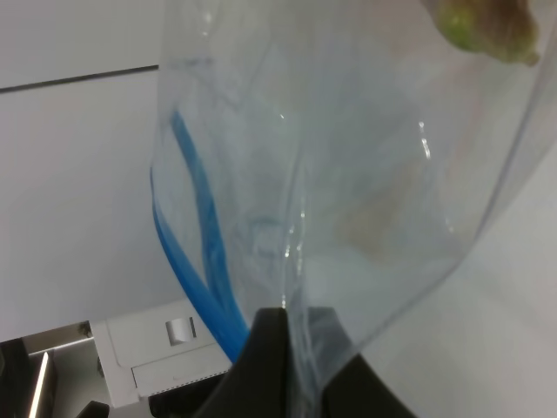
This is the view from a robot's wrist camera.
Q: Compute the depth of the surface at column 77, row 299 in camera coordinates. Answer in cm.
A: ~52.1 cm
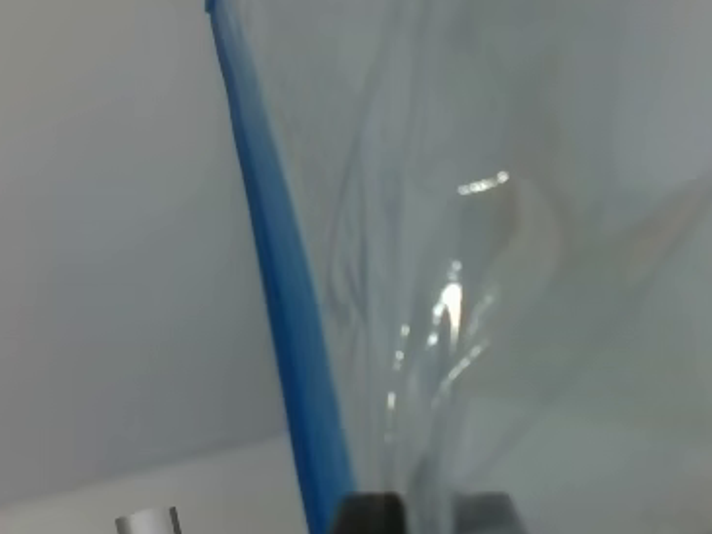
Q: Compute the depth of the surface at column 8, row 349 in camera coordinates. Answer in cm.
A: ~51.8 cm
